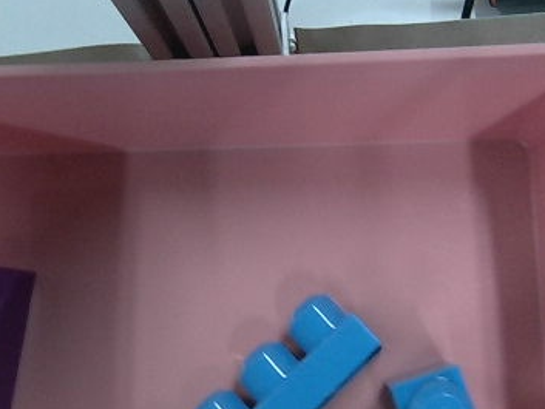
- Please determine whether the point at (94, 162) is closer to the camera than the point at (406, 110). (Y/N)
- N
